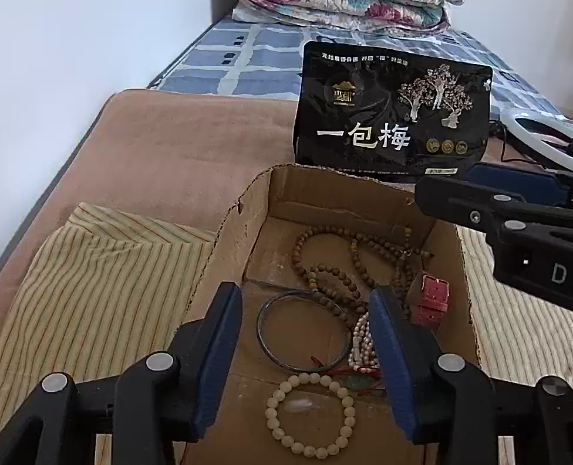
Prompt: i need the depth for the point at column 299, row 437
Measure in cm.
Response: 20.8 cm

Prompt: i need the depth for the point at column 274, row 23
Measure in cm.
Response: 97.0 cm

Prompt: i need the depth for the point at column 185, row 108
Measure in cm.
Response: 49.8 cm

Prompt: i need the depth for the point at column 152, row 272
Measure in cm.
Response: 29.2 cm

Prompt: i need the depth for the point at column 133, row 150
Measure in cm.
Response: 42.2 cm

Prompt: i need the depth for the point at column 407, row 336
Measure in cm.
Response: 8.6 cm

